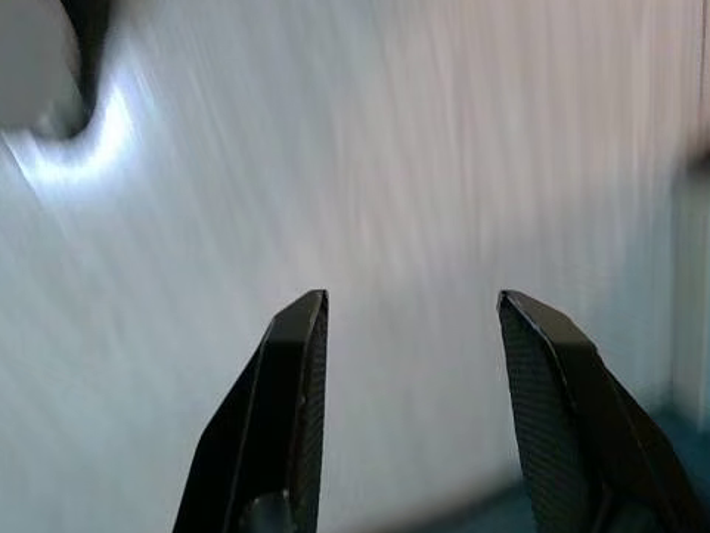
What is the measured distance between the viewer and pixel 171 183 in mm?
622

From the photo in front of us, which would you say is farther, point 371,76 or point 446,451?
point 446,451

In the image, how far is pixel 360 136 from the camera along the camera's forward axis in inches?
24.49

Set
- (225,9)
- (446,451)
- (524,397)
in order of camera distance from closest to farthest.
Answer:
(524,397) → (225,9) → (446,451)

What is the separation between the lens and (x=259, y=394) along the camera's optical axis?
7.9 cm

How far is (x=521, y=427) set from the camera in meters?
0.098

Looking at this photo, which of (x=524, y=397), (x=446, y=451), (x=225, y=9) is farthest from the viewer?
(x=446, y=451)

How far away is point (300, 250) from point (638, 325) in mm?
503

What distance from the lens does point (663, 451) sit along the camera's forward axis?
2.81 inches

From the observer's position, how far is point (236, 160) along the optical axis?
2.028ft

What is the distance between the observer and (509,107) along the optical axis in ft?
2.120

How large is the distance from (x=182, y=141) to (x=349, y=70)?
182 millimetres

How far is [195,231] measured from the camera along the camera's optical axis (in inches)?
25.74

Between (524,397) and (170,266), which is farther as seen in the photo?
(170,266)

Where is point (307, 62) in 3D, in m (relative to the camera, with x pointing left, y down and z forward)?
(0.046, -0.200, 0.578)

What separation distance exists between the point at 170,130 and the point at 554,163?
429 millimetres

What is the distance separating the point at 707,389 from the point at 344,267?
24.74 inches

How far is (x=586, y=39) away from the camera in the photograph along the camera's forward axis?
63.7 cm

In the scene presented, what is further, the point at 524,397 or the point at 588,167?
the point at 588,167

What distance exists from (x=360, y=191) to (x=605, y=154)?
0.300 meters

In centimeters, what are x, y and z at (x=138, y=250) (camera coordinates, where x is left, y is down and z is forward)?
(23.8, -1.8, 66.0)

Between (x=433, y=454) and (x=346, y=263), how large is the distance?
1.088ft

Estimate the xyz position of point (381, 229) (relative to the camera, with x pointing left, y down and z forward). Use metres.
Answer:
(-0.031, -0.043, 0.696)
